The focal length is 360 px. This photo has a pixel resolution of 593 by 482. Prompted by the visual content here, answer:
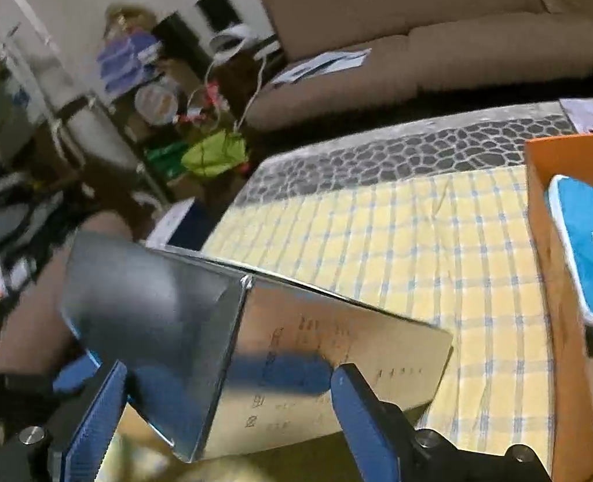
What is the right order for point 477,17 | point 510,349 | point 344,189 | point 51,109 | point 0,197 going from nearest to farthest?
point 510,349, point 344,189, point 0,197, point 51,109, point 477,17

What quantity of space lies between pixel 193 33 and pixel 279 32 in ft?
1.641

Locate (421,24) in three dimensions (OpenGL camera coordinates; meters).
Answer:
(0.561, 0.899, -1.233)

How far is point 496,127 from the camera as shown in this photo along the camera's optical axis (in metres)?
0.494

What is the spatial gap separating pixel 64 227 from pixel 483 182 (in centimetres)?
102.4

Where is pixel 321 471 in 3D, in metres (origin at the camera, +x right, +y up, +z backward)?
(0.026, -0.174, -0.233)

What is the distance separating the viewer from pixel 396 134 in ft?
1.963

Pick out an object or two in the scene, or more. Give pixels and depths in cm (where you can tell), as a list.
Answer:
- orange cardboard box (568, 369)
- tablecloth (383, 245): 40.2 cm
- brown sofa (441, 31): 107.9 cm

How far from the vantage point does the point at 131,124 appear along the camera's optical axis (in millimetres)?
1707

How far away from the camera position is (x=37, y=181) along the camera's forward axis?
0.975m

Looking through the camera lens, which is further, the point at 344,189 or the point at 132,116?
the point at 132,116

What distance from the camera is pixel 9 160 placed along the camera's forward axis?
3.516 ft

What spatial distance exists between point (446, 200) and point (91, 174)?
0.910 m

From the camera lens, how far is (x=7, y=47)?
80.1 centimetres

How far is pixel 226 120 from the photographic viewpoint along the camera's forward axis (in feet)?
4.335

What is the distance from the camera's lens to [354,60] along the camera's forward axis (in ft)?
3.592

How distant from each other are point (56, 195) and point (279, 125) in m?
0.756

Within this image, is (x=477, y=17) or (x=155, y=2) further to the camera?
(x=155, y=2)
